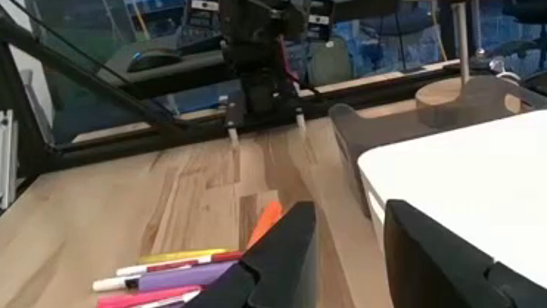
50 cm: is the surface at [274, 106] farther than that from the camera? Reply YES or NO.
YES
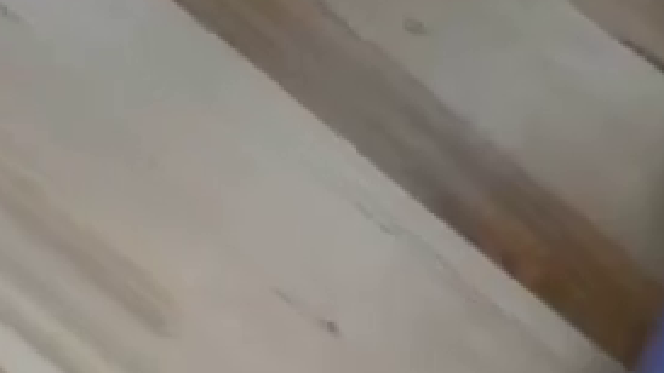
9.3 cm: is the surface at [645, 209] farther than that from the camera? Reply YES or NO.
YES
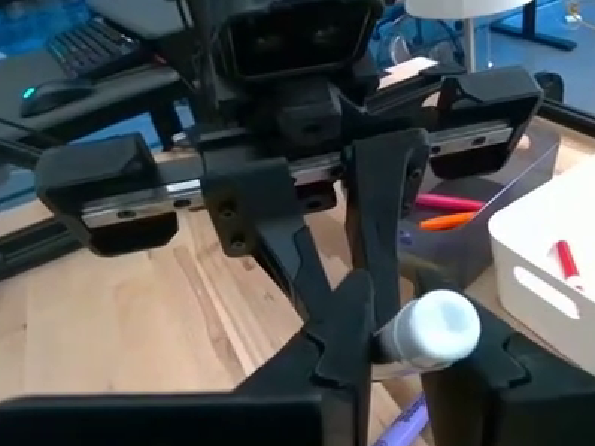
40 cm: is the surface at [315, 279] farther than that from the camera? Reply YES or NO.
NO
